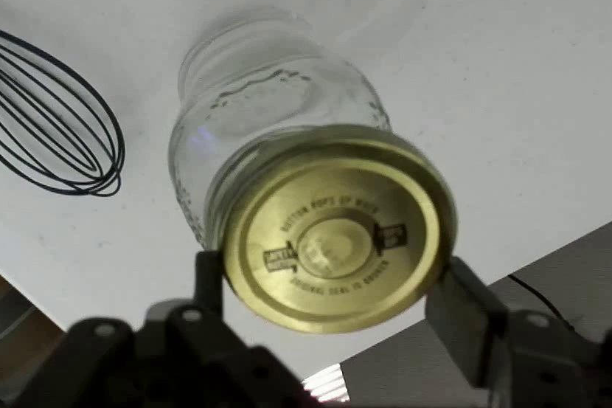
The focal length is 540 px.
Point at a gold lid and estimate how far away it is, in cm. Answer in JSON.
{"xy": [339, 225], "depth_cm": 15.0}
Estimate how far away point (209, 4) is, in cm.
29.4
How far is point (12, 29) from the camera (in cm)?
29.5
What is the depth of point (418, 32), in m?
0.306
